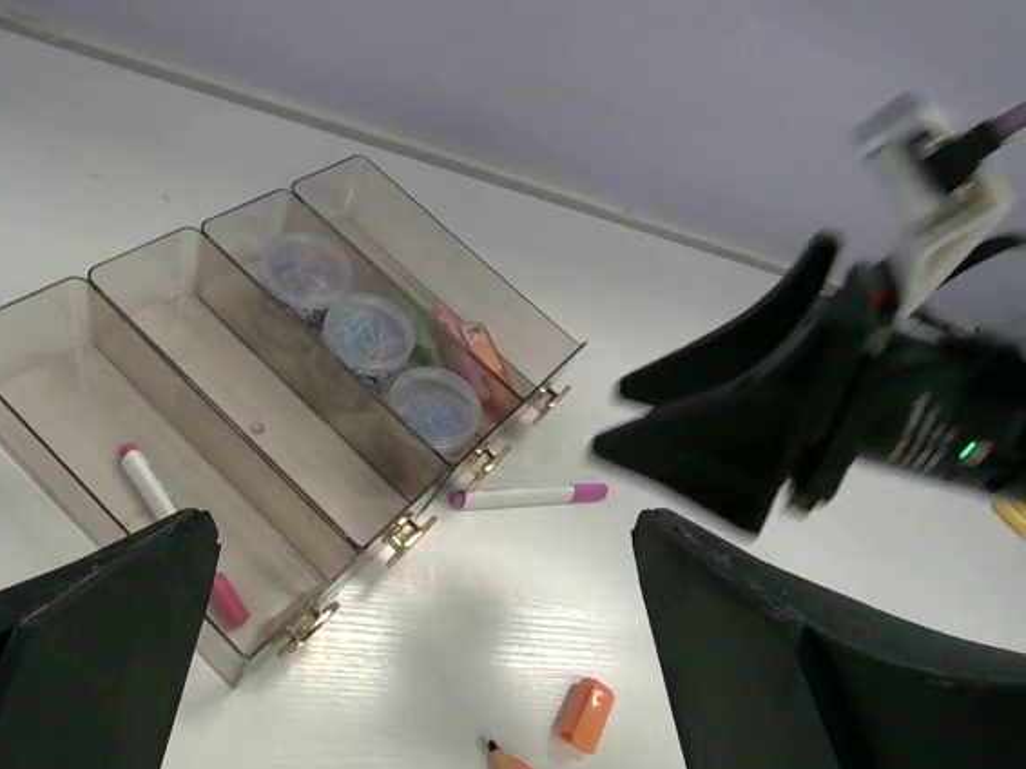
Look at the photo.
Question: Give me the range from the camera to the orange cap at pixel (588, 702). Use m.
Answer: ~0.422 metres

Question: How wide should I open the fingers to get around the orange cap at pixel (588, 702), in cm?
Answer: ~2.6 centimetres

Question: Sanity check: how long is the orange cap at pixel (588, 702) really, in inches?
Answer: ~1.6 inches

